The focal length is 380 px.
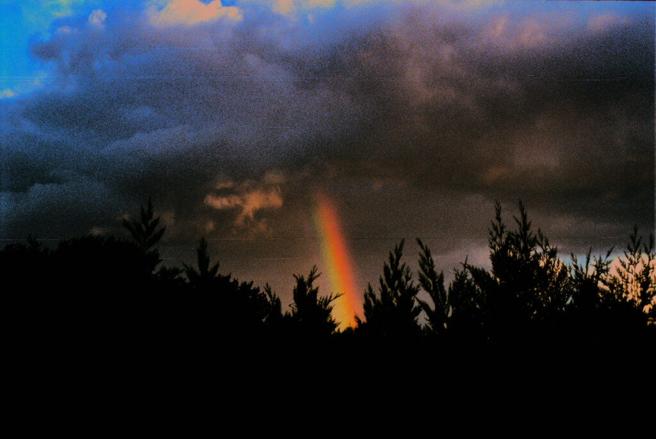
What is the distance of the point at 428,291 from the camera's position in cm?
696

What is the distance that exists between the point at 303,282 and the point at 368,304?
1.25 m

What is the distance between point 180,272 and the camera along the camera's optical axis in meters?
5.08

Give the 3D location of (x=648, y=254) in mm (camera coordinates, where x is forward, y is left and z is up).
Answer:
(12070, -10208, -1122)

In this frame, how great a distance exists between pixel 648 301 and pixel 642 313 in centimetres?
239

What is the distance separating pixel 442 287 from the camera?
6.93 meters

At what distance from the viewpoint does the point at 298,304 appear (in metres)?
6.69

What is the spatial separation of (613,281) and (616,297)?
1596mm

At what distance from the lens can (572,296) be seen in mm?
9094

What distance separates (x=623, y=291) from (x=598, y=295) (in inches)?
184

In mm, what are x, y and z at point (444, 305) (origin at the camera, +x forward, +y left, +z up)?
(6785, -2092, -1536)

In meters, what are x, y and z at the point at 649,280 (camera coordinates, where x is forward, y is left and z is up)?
(11.54, -9.78, -1.85)

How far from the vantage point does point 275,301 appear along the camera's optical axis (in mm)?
7207

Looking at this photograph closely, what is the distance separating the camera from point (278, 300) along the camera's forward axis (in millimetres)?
7359

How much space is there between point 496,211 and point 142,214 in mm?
8460

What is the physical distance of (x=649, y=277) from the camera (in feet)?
38.0

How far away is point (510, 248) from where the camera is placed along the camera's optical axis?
9617 mm
